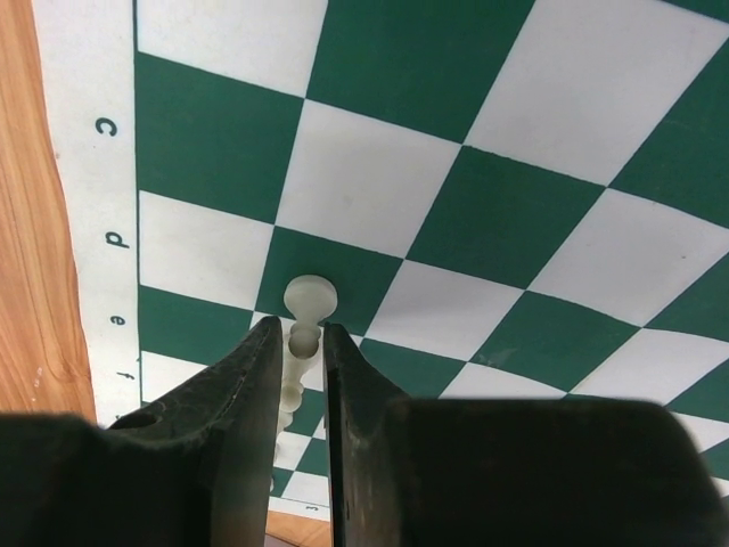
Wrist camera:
<question>How do the spot at pixel <502, 40> and the spot at pixel <294, 302> compare, which is closer to the camera?
a. the spot at pixel <502, 40> b. the spot at pixel <294, 302></question>
<answer>a.</answer>
<question>What's the as-the-crow-flies distance from the spot at pixel <502, 40> to the spot at pixel <622, 274>?
a. 0.076 metres b. 0.042 metres</question>
<answer>a.</answer>
<question>When you look at this picture and think about how far things are from the camera, which would you say is nearer, the spot at pixel <375, 253> or the spot at pixel <273, 48>?
a. the spot at pixel <273, 48> b. the spot at pixel <375, 253></question>
<answer>a.</answer>
<question>in the picture how much farther away the spot at pixel <622, 274> is than the spot at pixel <191, 100>
a. 0.022 metres b. 0.033 metres</question>
<answer>b.</answer>
<question>Where along the depth axis is the spot at pixel <433, 266>, counting from the camera?
a. 0.140 metres b. 1.187 metres c. 0.582 metres d. 0.285 metres</question>
<answer>a.</answer>
<question>Can you estimate how far the spot at pixel <191, 100> is from the spot at pixel <294, 302>?
a. 0.100 metres b. 0.063 metres c. 0.040 metres</question>
<answer>b.</answer>
